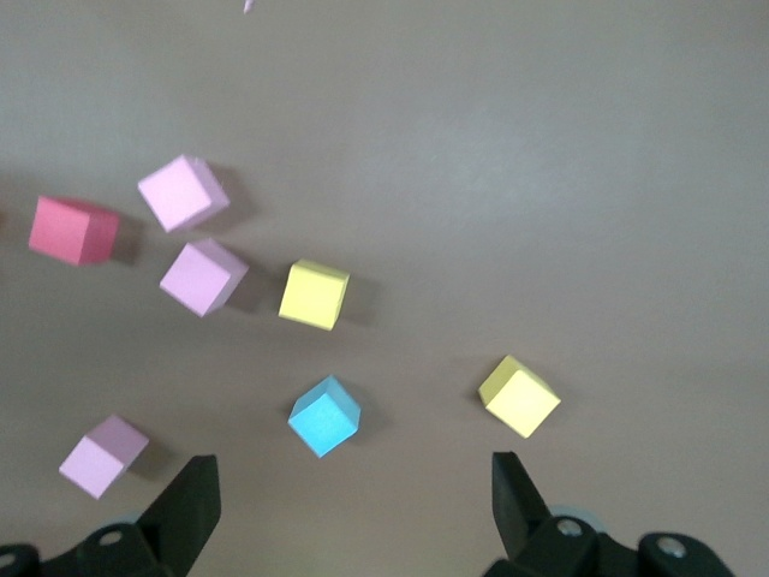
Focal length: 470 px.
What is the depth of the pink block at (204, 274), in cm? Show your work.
True span ≈ 7.8 cm
Edge pixels: (184, 303), (223, 249)
Apparent span = √((223 − 184)² + (303 − 249)²) = 67 px
Depth = focal length × true span ÷ apparent span = 470 × 7.8 ÷ 67 = 54.7 cm
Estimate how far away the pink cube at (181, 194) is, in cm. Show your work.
True span ≈ 7.7 cm
Edge pixels: (153, 212), (213, 175)
Apparent span = √((213 − 153)² + (212 − 175)²) = 70 px
Depth = focal length × true span ÷ apparent span = 470 × 7.7 ÷ 70 = 51.7 cm
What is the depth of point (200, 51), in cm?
53.2
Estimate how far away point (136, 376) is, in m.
0.606
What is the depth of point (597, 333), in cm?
57.6
